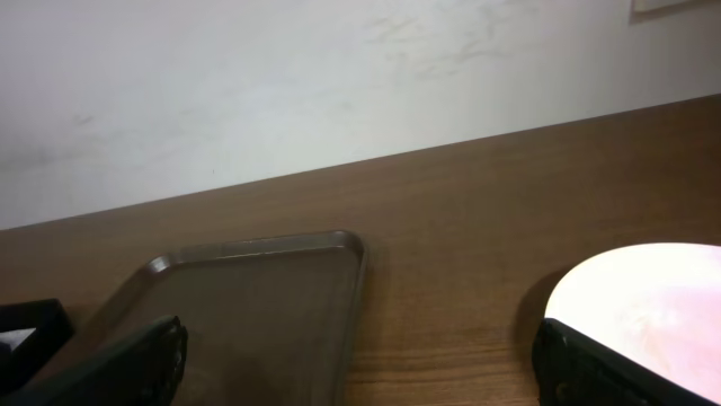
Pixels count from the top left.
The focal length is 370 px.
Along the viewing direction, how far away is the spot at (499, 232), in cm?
Seen from the camera, the spot at (499, 232) lies at a depth of 38.0cm.

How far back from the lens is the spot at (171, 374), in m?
The range from the camera to the spot at (171, 374) is 0.088m.

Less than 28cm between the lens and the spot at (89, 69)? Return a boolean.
false

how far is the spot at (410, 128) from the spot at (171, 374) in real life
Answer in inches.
The real-world distance between the spot at (171, 374) and the spot at (410, 128) is approximately 21.2in.

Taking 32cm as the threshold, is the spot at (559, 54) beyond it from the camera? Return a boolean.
true

